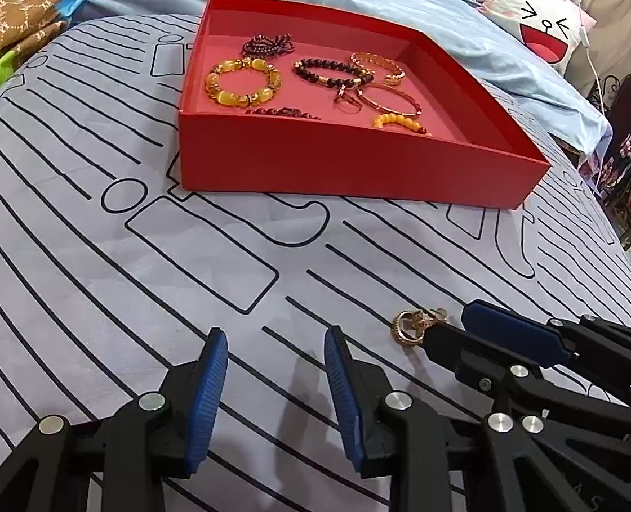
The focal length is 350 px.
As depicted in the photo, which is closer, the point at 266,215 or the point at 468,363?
the point at 468,363

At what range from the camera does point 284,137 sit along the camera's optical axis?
0.148 m

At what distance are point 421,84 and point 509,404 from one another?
1.098 ft

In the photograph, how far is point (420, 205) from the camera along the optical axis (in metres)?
0.207

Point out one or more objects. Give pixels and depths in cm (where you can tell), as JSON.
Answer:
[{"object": "white face pillow", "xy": [539, 21]}, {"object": "red tray", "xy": [330, 161], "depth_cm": 16.6}, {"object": "dark bead bracelet", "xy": [330, 71]}, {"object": "yellow bead bracelet", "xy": [243, 83]}]

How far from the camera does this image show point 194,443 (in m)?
0.069

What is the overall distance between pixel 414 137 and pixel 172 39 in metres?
0.270

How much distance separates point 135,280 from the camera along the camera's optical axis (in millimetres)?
135

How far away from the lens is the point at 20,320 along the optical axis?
0.106 metres

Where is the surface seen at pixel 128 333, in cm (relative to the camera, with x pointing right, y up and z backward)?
(-7.4, -3.2, -12.2)

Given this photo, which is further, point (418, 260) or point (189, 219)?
point (418, 260)

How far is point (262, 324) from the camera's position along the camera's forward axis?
0.141 m

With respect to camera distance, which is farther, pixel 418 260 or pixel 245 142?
pixel 418 260

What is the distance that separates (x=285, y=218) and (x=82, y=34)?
0.332m

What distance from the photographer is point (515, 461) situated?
2.31 inches

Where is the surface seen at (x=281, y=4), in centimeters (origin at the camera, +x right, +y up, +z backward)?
(-2.6, 24.9, -27.7)

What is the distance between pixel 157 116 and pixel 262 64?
0.355ft

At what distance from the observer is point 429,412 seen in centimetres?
7.5
